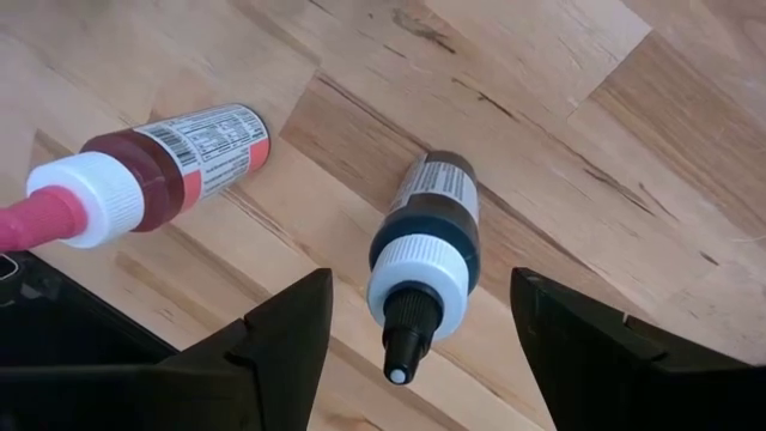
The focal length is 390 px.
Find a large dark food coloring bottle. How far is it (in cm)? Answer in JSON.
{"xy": [424, 250], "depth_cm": 10.5}
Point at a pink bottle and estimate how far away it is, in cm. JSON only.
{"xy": [115, 189], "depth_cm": 11.4}
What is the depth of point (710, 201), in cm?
16.8
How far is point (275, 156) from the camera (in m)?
0.198
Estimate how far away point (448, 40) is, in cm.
16.2
